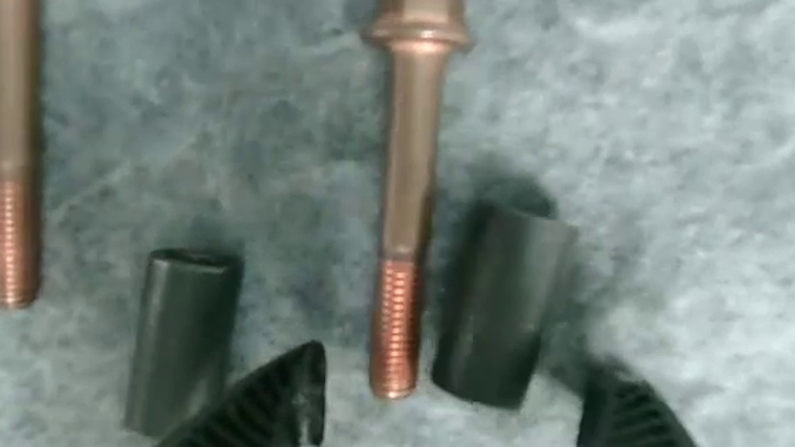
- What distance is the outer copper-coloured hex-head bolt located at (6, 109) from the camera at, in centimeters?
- 12.3 centimeters
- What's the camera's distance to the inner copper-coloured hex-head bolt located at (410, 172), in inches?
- 4.5 inches
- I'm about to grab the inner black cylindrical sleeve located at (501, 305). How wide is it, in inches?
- 0.7 inches
